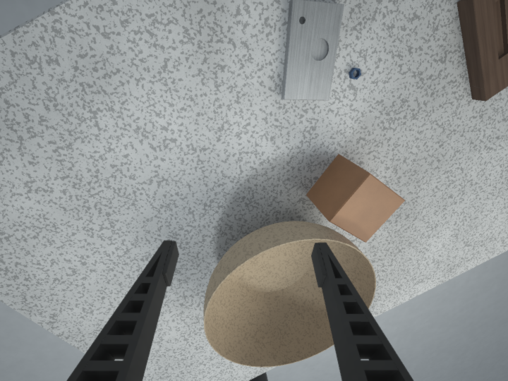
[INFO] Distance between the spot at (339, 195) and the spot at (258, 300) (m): 0.188 metres
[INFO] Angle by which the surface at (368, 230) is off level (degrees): 0°
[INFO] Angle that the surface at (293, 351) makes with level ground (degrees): 86°
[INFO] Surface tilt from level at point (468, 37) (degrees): 90°
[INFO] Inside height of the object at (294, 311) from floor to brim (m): 0.073 metres
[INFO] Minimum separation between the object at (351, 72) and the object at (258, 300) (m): 0.146 metres
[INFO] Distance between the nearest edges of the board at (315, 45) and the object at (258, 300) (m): 0.119 metres
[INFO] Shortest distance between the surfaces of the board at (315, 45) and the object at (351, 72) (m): 0.020 metres
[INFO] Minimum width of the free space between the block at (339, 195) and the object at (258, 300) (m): 0.005 metres
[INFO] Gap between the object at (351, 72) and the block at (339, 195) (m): 0.076 metres
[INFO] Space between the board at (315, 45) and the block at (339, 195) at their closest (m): 0.062 metres
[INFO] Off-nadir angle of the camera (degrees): 29°
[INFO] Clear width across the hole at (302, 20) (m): 0.006 metres
